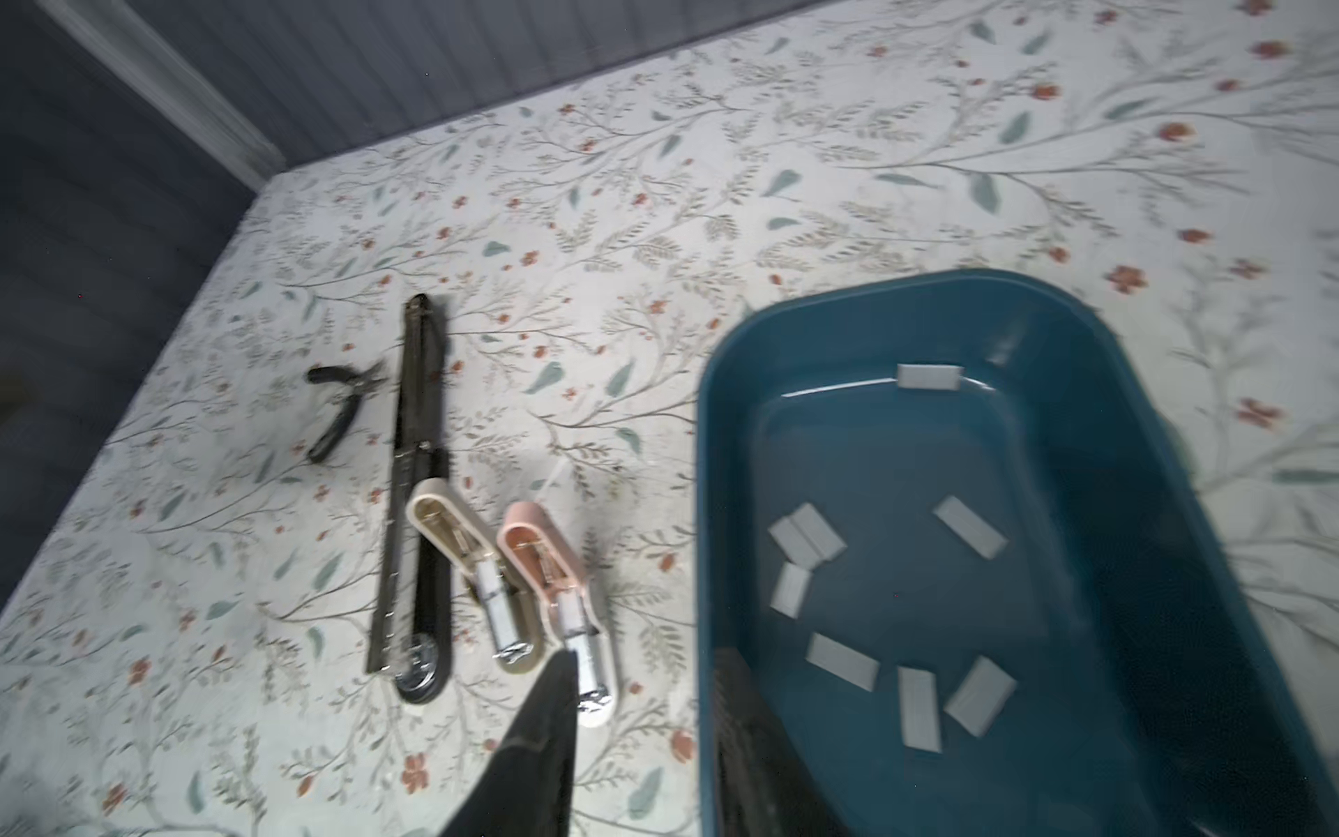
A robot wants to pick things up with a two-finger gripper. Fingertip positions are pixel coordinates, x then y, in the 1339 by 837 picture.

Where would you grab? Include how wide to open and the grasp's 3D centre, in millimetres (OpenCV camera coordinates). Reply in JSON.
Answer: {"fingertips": [[490, 579], [607, 554]], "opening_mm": 66, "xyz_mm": [-50, 76, 240]}

